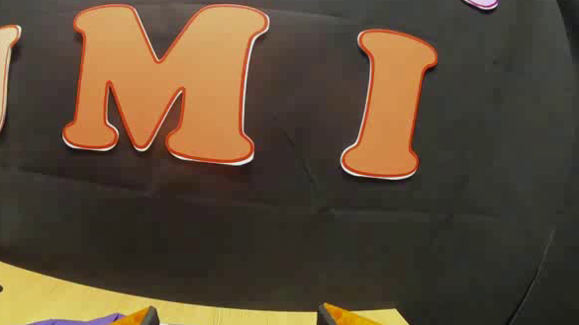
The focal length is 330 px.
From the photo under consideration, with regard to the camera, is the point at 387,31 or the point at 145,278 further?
the point at 145,278

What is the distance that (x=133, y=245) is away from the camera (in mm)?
565

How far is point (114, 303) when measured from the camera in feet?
1.833

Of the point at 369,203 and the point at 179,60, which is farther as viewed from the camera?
the point at 369,203

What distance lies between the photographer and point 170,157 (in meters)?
0.527

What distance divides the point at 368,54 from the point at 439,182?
1.049 ft

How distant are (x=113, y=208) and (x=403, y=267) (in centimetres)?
63.3

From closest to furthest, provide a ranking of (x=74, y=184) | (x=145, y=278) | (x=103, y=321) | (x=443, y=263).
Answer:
(x=103, y=321) < (x=74, y=184) < (x=145, y=278) < (x=443, y=263)

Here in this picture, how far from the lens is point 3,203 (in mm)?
499

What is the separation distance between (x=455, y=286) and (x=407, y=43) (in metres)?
0.652

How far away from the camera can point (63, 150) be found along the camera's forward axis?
1.634 ft

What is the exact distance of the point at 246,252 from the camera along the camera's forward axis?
1.959 feet

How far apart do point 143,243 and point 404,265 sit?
0.566 metres

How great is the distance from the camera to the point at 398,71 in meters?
0.548

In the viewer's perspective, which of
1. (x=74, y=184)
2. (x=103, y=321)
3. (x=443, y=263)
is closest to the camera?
(x=103, y=321)

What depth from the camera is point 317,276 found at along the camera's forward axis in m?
0.633

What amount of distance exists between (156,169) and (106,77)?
0.698 ft

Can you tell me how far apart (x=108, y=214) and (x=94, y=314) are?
25.3 cm

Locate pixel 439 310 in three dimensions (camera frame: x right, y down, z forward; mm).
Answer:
(424, 433, 698)

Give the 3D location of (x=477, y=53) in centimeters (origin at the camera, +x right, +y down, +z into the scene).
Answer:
(42.1, -26.7, 56.8)

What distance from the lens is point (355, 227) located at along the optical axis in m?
0.610

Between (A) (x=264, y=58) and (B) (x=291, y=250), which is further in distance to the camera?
(B) (x=291, y=250)

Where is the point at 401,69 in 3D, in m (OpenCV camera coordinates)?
(0.215, -0.196, 0.548)
